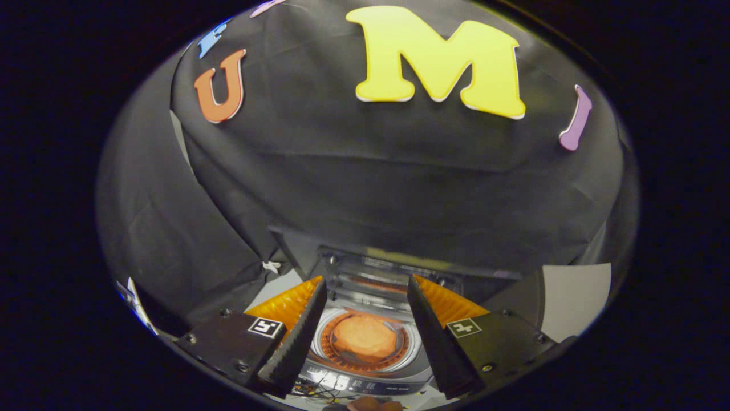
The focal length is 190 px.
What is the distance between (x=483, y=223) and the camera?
1.912 feet

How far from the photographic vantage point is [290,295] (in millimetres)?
109

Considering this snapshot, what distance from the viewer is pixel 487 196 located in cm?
48.5

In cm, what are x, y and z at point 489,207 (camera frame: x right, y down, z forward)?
(38.5, -2.0, 51.8)

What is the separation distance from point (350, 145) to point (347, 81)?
19.1cm

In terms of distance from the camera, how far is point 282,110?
1.273 ft

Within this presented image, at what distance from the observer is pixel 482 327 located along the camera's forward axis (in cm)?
6.2

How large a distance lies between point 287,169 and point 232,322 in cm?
60.1

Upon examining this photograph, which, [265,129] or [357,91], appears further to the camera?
[265,129]

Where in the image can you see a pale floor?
[573,302]

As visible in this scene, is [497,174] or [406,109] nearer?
[406,109]

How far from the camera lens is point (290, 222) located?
2.870 ft

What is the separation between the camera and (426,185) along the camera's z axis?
0.505 meters

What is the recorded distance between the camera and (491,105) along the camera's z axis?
0.852 ft

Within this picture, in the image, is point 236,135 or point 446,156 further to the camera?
point 236,135

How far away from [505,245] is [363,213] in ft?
2.068

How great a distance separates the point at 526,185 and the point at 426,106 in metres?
0.402

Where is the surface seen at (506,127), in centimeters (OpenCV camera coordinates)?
(31.0, -22.2, 29.5)
